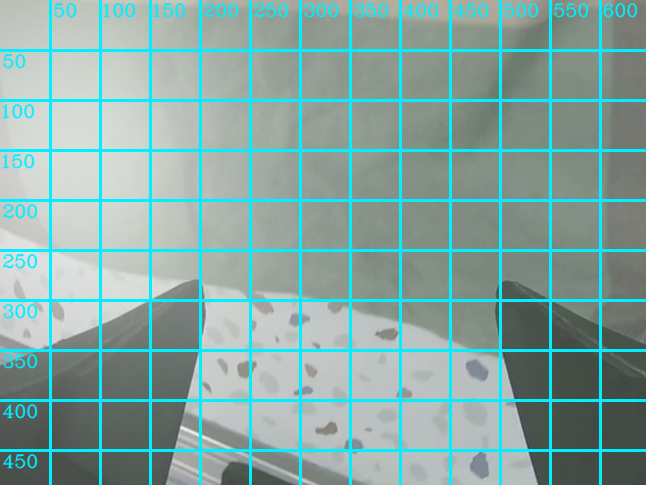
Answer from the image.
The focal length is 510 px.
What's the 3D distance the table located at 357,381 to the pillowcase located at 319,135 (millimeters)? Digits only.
173
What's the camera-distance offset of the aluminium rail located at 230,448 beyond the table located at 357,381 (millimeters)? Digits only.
64
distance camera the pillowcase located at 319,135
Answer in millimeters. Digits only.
261
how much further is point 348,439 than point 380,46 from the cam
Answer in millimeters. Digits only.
124
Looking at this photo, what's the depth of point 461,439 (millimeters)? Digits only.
331
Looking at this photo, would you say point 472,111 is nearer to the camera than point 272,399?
Yes.
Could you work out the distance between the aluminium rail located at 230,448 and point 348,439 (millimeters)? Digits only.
104
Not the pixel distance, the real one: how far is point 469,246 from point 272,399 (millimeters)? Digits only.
190
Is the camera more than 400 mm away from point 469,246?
No.
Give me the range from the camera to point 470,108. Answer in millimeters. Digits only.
261
